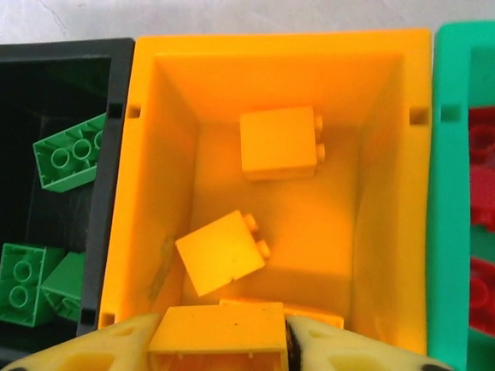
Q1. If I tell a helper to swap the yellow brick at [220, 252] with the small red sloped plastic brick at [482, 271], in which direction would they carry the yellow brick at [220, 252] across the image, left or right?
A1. right

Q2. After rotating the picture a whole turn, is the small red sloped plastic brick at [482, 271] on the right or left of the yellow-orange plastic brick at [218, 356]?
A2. right

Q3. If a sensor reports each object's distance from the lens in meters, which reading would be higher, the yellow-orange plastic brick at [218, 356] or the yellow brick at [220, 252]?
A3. the yellow brick

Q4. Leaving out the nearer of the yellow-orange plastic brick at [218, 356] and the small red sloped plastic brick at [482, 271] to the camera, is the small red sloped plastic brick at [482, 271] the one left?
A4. yes

